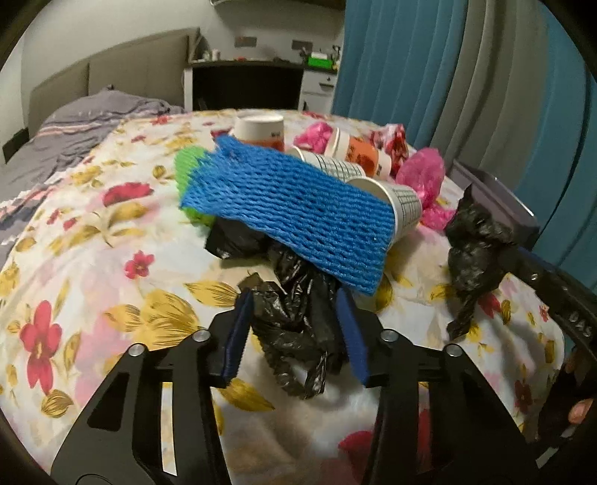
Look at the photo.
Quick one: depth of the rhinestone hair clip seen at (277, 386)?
no rhinestone hair clip visible
How far does point (419, 211) sit from the crumpled black plastic bag seen at (294, 320)?
16.6 cm
Guess how far point (227, 305) is from the lens.
14.9 cm
Between point (441, 121) and point (405, 312), what's the distance?
67.1 cm
